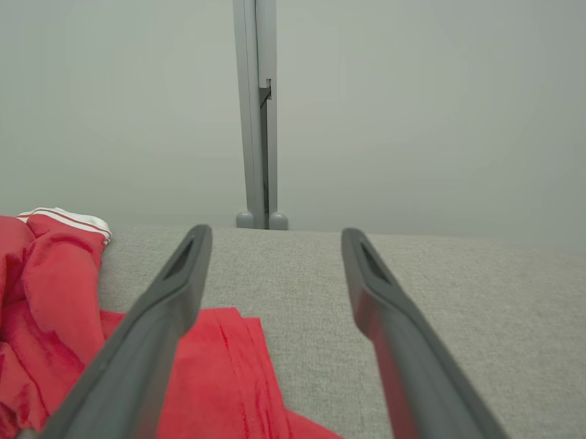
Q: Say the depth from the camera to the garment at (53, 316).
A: 19.3 cm
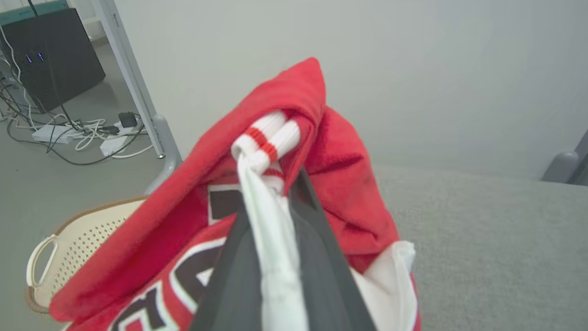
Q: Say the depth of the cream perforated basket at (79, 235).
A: 59.2 cm
